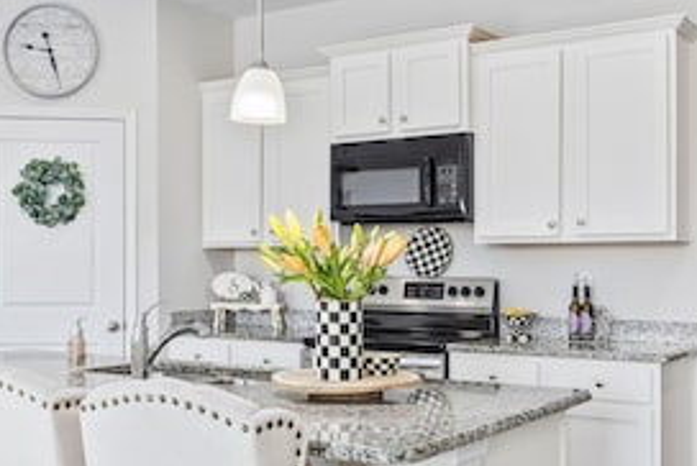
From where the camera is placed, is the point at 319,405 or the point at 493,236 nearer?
the point at 319,405

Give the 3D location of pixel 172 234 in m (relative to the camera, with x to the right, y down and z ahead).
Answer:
(-0.97, 0.01, 5.33)

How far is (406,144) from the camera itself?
481 cm

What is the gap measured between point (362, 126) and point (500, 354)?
1.38 metres

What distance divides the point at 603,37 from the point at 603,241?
0.88 metres

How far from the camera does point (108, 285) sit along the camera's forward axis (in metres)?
5.17

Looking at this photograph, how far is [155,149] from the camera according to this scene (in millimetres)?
5250

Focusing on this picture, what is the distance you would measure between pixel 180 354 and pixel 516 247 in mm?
1894

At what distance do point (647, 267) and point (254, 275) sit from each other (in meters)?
2.19

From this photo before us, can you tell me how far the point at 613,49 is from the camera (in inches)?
171

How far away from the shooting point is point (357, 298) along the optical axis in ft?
8.13

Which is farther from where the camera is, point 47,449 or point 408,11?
point 408,11

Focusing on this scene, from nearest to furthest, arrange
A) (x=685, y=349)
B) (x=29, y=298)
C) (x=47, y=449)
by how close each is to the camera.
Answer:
1. (x=47, y=449)
2. (x=685, y=349)
3. (x=29, y=298)

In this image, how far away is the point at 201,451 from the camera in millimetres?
1773

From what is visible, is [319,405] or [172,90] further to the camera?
[172,90]

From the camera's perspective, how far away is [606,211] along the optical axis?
4.38m

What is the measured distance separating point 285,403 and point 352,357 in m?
0.21

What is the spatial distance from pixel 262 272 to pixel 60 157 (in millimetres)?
1327

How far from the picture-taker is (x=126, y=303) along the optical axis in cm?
518

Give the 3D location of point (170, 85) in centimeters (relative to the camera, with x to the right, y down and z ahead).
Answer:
(-98, -80, 534)

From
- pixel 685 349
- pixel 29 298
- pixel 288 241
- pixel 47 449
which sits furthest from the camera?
pixel 29 298

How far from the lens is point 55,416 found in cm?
202

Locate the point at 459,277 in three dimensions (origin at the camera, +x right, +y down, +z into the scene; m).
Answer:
(0.55, 0.23, 5.00)
